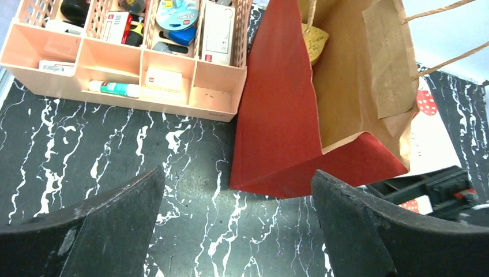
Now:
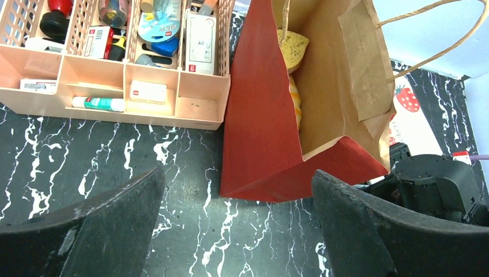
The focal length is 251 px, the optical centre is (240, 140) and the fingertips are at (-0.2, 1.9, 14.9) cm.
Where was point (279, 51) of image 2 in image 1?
[302, 43]
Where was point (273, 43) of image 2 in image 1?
[296, 34]
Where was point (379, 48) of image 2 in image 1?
[404, 44]
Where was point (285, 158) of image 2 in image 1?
[302, 151]
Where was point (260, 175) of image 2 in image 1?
[274, 168]
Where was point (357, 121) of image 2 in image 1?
[376, 119]
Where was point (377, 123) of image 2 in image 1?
[397, 121]
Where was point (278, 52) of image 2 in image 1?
[301, 43]
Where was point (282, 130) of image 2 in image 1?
[301, 123]
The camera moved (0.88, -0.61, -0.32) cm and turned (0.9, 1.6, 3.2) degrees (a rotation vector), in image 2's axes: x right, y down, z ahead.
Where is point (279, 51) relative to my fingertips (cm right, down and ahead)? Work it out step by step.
Same point in image 1: (302, 43)
Lens distortion: small
Without the rotation = (302, 43) rotated by (-0.9, -1.6, -3.2) degrees = (289, 45)
Parallax in x = 289 − 279 = 10 px
Pixels from centre = 289 − 240 = 49 px
Depth = (focal length × move right − pixels from centre × move ahead) / parallax = (251 × 0.88 − 49 × (-0.32)) / 10 = (220.88 − (-15.68)) / 10 = 236.56 / 10 = 23.7 cm
Right of the camera = (x − centre x) × depth / focal length = (279 − 240) × 23.7 / 251 = 3.7 cm
Down from the camera = (y − centre y) × depth / focal length = (51 − 140) × 23.7 / 251 = -8.4 cm
From the fingertips = (right, down, depth) − fingertips = (3.7, -8.4, 23.7) − (-0.2, 1.9, 14.9) = (3.9, -10.3, 8.8) cm
Between the fingers? no
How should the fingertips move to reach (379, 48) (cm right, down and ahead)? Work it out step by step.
Same point in image 1: (404, 44)
Lens distortion: small
Without the rotation = (404, 44) rotated by (-0.9, -1.6, -3.2) degrees = (388, 42)
Parallax in x = 388 − 379 = 9 px, too small to triangulate
Depth by eye ≈ 29.2 cm
Right of the camera ≈ 16.5 cm
Down from the camera ≈ -11.0 cm
From the fingertips = (right, down, depth) − fingertips = (16.5, -11.0, 29.2) − (-0.2, 1.9, 14.9) = (16.7, -12.9, 14.3) cm
Between the fingers? no
